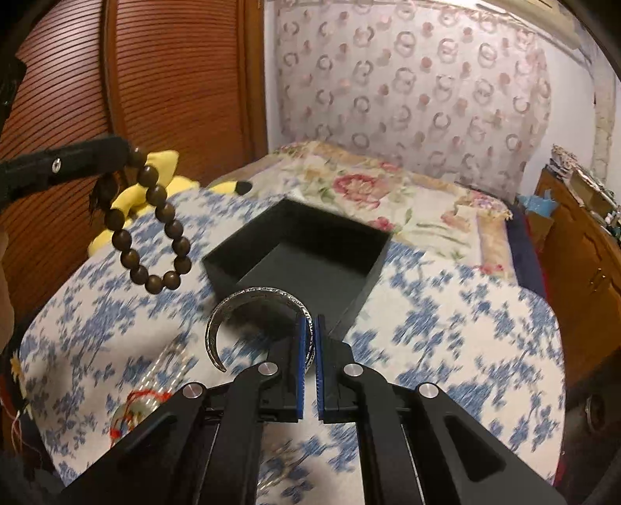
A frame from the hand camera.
1. What's the depth to pixel (354, 244) in centimeters? Leave out the unit.
24.6
2. Length of the straight line joining pixel (195, 396) and pixel (308, 242) in centimeters? Leave out the unit.
22.8
3. Between pixel (354, 244) and pixel (435, 278), how far is it in centimeters? Leave out the unit.
10.8
4. Not the pixel distance, the real one: how far is pixel (335, 354) from pixel (329, 278) in centimeters? Leave out the unit.
16.6
5. Pixel (329, 278) is less than 50 cm from camera, true?
Yes
6. distance camera pixel (308, 242)
(in centimeters) Leave out the unit.
27.8
7. Compare pixel (474, 284) with pixel (335, 354): which one is closer to the camera?
pixel (335, 354)
